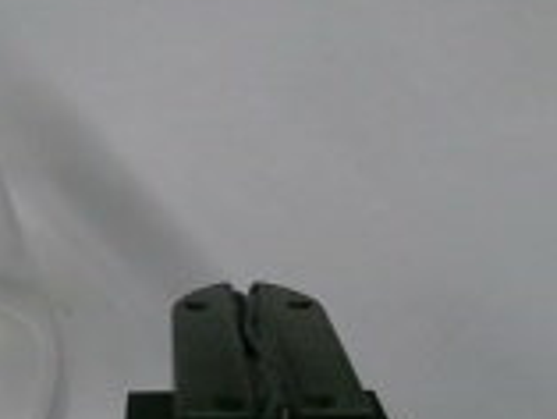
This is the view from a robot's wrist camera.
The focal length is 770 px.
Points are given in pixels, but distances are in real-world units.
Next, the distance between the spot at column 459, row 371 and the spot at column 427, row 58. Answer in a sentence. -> A straight line from the spot at column 459, row 371 to the spot at column 427, row 58 would be 3.9 inches long.
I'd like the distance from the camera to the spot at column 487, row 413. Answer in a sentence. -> The z-distance from the camera to the spot at column 487, row 413 is 6.3 inches.
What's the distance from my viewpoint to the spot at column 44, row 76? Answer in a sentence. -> From the lens, the spot at column 44, row 76 is about 8.7 inches away.
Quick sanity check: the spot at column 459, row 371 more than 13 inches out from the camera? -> no
